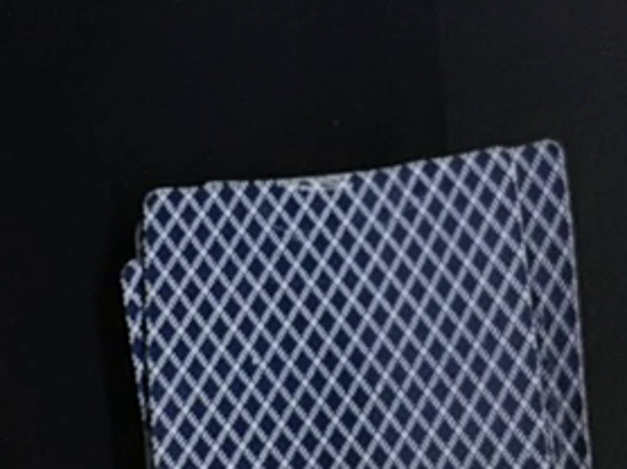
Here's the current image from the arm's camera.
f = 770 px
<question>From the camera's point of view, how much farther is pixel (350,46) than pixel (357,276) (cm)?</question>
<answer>Pixel (350,46) is farther by 3.1 cm.</answer>
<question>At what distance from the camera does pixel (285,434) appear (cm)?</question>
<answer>Pixel (285,434) sits about 11.5 cm away.</answer>
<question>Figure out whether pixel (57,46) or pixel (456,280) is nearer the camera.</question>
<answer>Pixel (456,280), by the look of it.</answer>
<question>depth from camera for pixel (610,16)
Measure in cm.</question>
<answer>15.0 cm.</answer>
